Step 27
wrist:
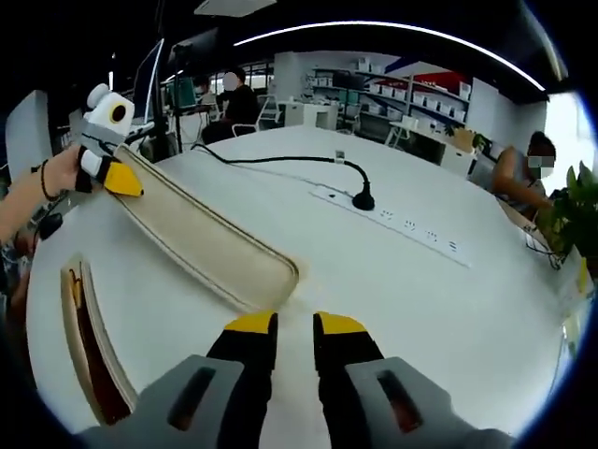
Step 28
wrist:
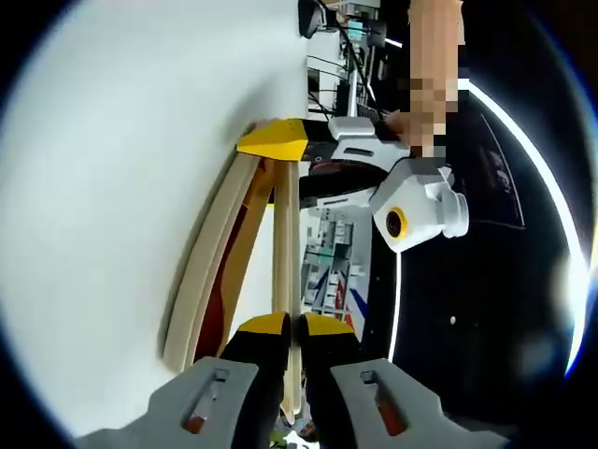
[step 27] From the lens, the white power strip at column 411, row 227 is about 27.1 cm away.
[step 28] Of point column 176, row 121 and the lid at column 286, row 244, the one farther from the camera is the lid at column 286, row 244.
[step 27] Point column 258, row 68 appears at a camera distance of 445.0 cm.
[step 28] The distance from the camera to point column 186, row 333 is 8.6 cm.
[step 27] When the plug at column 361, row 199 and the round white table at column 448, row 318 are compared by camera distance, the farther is the plug.
